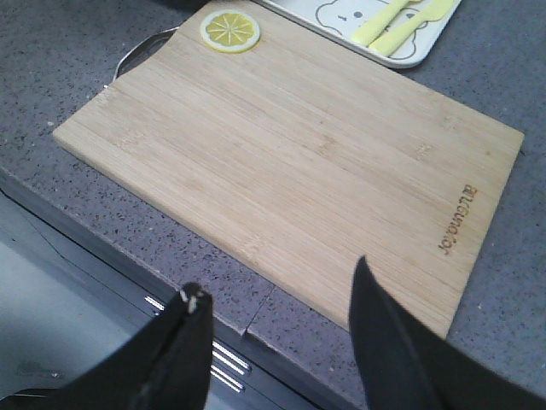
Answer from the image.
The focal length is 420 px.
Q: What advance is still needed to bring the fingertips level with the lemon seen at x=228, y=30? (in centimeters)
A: 33.9 cm
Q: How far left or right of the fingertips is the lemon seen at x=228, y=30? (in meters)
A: left: 0.046 m
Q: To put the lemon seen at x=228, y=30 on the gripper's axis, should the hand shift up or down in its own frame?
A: up
